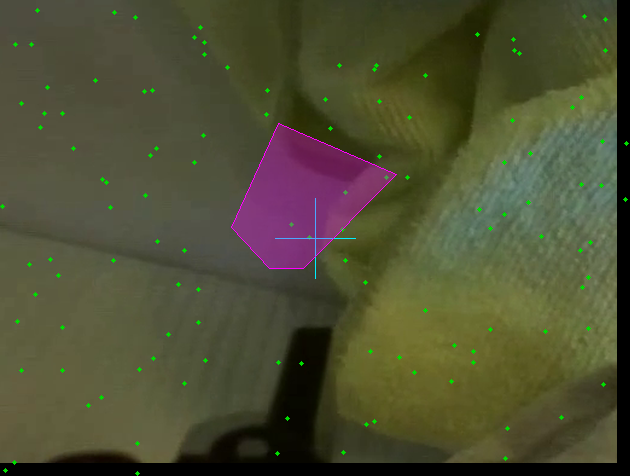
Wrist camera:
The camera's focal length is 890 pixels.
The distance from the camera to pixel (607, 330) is 7.7 inches.
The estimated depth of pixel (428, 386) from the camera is 8.0 inches.
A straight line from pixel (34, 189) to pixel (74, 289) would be 1.4 inches long.
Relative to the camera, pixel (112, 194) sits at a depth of 11.1 inches.
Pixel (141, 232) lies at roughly 11.3 inches from the camera.
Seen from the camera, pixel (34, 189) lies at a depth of 11.2 inches.
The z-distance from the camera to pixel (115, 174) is 10.9 inches.
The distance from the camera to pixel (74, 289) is 10.7 inches.
